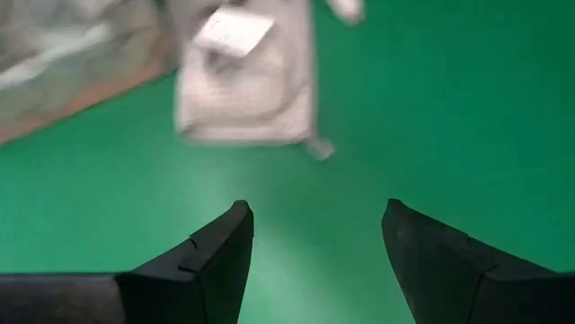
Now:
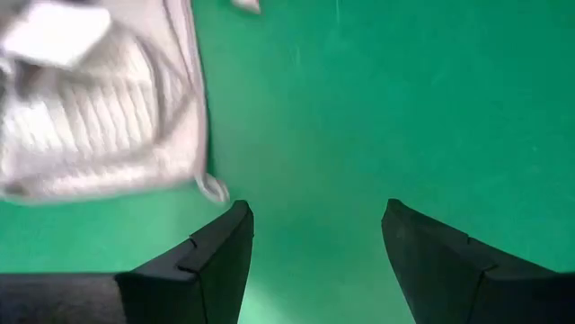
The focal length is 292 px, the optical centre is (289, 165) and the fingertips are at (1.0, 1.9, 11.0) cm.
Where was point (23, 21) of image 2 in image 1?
[218, 23]
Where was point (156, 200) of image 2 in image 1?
[277, 151]
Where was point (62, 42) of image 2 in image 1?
[237, 37]
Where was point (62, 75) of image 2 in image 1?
[234, 61]
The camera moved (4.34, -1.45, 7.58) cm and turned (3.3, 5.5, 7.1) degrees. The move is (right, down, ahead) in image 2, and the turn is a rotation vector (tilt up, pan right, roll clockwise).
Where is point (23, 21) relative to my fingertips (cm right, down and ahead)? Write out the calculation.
Match in image 1: (218, 23)
Lens distortion: small
Without the rotation = (218, 23) rotated by (-3.3, -5.5, -7.1) degrees = (173, 51)
Disparity in x = 173 − 23 = 150 px
Pixels from centre = 173 − 289 = -116 px
Depth = (focal length × move right − pixels from centre × move ahead) / disparity = (292 × 4.34 − (-116) × 7.58) / 150 = (1267.28 − (-879.28)) / 150 = 2146.56 / 150 = 14.3 cm
Right of the camera ≈ -13.2 cm
Down from the camera ≈ -7.1 cm
From the fingertips = (right, down, depth) − fingertips = (-13.2, -7.1, 14.3) − (1.0, 1.9, 11.0) = (-14.2, -9.0, 3.3) cm
If I closed now, would that point be between the fingertips? no
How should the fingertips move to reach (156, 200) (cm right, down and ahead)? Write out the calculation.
Match in image 1: (277, 151)
Lens distortion: small
Without the rotation = (277, 151) rotated by (-3.3, -5.5, -7.1) degrees = (248, 171)
Disparity in x = 248 − 156 = 92 px
Pixels from centre = 248 − 289 = -41 px
Depth = (focal length × move right − pixels from centre × move ahead) / disparity = (292 × 4.34 − (-41) × 7.58) / 92 = (1267.28 − (-310.78)) / 92 = 1578.06 / 92 = 17.2 cm
Right of the camera = (x − centre x) × depth / focal length = (156 − 289) × 17.2 / 292 = -7.8 cm
Down from the camera = (y − centre y) × depth / focal length = (200 − 165) × 17.2 / 292 = 2.1 cm
From the fingertips = (right, down, depth) − fingertips = (-7.8, 2.1, 17.2) − (1.0, 1.9, 11.0) = (-8.8, 0.2, 6.2) cm
If I closed now, would that point be between the fingertips? no
